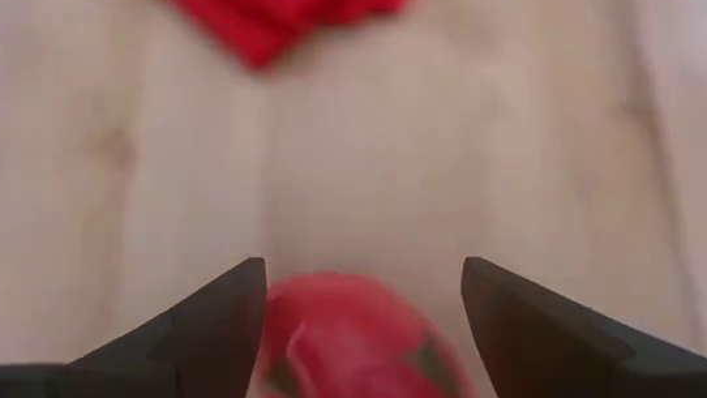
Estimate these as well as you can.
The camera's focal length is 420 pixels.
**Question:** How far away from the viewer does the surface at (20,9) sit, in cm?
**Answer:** The camera is 15.1 cm from the surface at (20,9).

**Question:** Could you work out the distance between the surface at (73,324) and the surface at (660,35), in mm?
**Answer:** The distance is about 229 mm.

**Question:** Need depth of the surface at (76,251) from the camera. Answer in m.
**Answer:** Estimated at 0.132 m.

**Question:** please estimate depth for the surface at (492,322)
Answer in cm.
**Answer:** About 9.3 cm from the camera.

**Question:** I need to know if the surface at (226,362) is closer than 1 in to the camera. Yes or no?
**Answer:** no

